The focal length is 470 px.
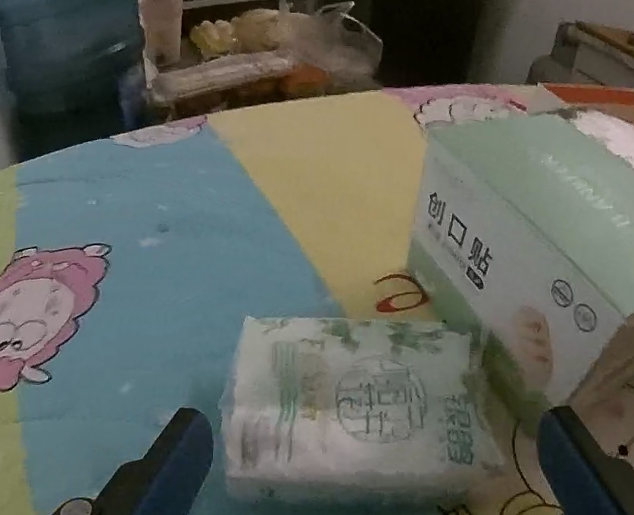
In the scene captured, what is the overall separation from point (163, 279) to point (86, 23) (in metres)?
0.65

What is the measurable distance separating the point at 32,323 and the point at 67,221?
64 mm

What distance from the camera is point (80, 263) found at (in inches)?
7.42

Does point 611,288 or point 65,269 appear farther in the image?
point 65,269

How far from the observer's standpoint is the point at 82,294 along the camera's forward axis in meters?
0.18

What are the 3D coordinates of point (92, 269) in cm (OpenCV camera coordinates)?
(-9.8, 0.4, 18.6)

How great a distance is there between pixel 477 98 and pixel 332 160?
15.8 cm

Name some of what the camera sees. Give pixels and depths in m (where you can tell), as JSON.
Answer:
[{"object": "soft tissue pack", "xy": [356, 412], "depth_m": 0.114}, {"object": "mint-green plaster box", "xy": [541, 248], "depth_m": 0.109}, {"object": "colourful tablecloth", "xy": [117, 226], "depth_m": 0.206}, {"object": "blue water jug", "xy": [69, 40]}]

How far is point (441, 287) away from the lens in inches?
6.47

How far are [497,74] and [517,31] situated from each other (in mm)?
256

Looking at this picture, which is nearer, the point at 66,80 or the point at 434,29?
the point at 66,80

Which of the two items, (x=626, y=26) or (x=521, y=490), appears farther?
(x=626, y=26)

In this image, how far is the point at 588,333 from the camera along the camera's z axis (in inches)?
3.90

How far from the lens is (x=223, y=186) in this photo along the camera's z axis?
229mm

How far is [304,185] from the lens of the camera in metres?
0.23

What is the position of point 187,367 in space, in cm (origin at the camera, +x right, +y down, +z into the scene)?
(-4.5, 3.7, 15.3)

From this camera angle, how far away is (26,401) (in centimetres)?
13.9

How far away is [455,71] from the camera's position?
2018 millimetres
